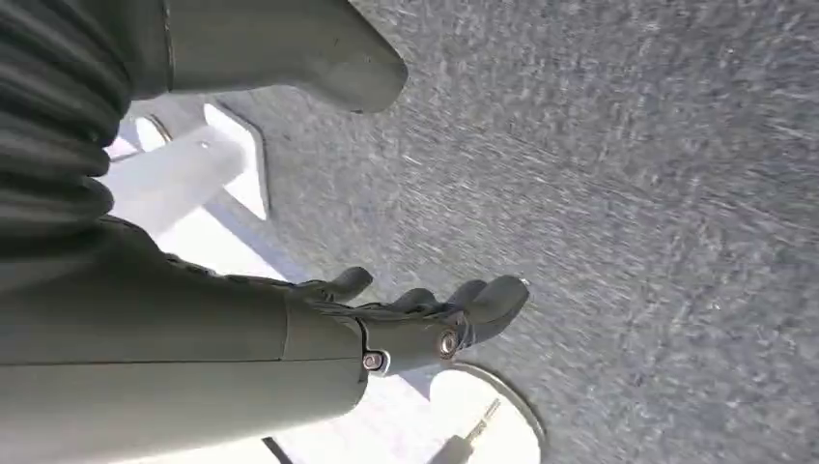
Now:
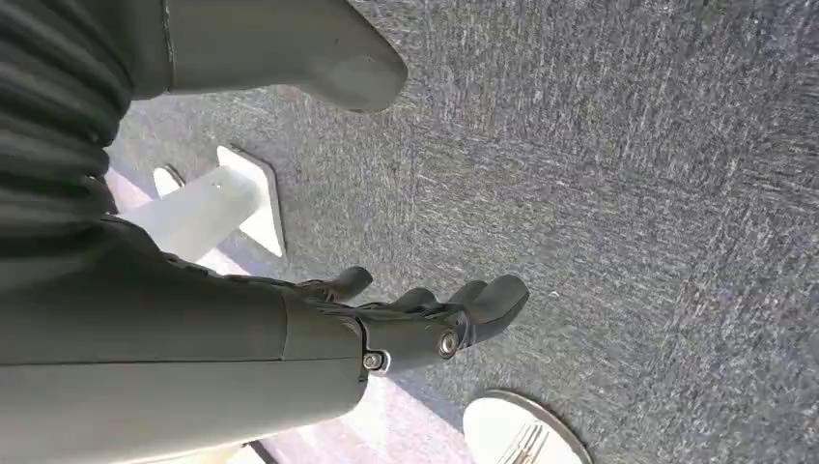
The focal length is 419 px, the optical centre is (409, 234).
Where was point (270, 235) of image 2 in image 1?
[255, 198]
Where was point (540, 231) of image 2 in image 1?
[516, 222]
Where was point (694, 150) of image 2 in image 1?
[663, 163]
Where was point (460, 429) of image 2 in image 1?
[426, 396]
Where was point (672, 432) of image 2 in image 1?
[616, 413]
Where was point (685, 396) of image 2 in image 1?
[631, 383]
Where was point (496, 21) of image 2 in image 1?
[492, 15]
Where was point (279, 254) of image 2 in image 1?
[263, 218]
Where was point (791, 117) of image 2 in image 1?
[750, 144]
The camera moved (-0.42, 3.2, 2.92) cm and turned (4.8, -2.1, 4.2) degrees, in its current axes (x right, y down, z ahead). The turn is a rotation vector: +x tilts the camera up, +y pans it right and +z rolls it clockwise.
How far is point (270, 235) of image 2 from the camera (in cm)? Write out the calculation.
Same point in image 1: (255, 198)
Lens distortion: small
With the camera's turn undone = (255, 198) rotated by (-4.8, 2.1, -4.2) degrees = (272, 244)
Parallax in y = 244 - 235 = 9 px, too small to triangulate
Depth by eye ≈ 144.6 cm
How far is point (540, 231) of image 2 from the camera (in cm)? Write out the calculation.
Same point in image 1: (516, 222)
Lens distortion: small
With the camera's turn undone = (516, 222) rotated by (-4.8, 2.1, -4.2) degrees = (533, 249)
Parallax in y = 249 - 231 = 18 px
Pixels from centre = 249 - 234 = 15 px
Depth = (focal length · move down - pixels from centre · move ahead) / parallax = (419 · 3.2 - 15 · 2.92) / 18 = (1340.8 - 43.8) / 18 = 1297 / 18 = 72.1 cm
